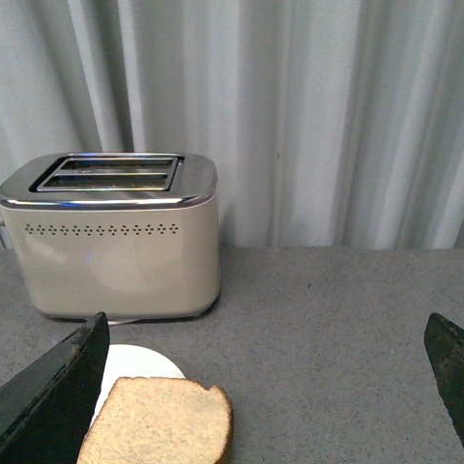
I want to know the distance between the gripper fingertips and the bread.
30.6 centimeters.

